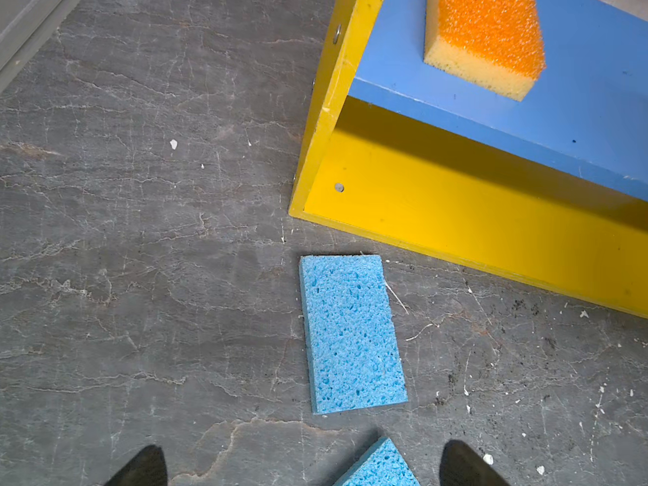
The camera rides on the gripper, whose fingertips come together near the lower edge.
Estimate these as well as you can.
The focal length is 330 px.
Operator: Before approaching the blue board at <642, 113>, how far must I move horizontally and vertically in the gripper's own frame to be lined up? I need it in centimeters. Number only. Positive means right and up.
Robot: 25, 8
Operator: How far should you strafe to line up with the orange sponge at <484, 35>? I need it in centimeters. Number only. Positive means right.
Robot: 11
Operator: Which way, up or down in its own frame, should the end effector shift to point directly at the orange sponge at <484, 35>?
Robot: up
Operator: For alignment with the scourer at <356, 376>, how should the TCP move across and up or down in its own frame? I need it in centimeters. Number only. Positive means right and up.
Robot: 4, -9
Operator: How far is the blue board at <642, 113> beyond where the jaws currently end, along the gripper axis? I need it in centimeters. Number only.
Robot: 20
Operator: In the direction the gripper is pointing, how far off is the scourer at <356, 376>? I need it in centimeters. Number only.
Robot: 14
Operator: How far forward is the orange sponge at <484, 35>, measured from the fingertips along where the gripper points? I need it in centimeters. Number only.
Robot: 18
